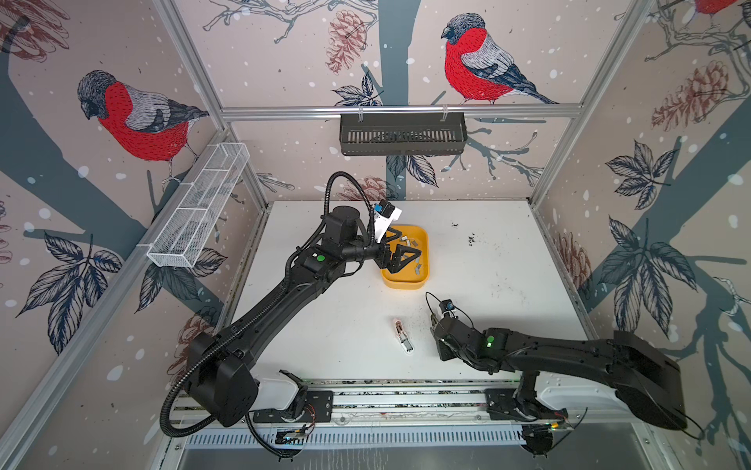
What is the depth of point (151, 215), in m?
0.71
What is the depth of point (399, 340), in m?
0.85
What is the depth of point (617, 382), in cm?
42.5
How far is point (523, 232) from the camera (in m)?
1.13
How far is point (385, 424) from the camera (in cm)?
72.7
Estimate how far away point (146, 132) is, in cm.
69.9
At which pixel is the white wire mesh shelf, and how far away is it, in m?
(200, 198), 0.815 m
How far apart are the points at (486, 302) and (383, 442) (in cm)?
50.1
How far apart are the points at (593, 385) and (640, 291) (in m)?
0.37
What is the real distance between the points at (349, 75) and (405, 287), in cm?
70.5
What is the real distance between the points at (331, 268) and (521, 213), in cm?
95.1
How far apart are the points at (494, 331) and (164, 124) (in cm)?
96.5
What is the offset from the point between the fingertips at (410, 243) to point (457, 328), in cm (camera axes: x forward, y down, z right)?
-7.1, 18.8, 10.0
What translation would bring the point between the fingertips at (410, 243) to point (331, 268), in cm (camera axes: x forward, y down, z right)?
-16.4, 4.0, -16.8
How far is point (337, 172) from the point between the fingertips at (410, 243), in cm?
26.1
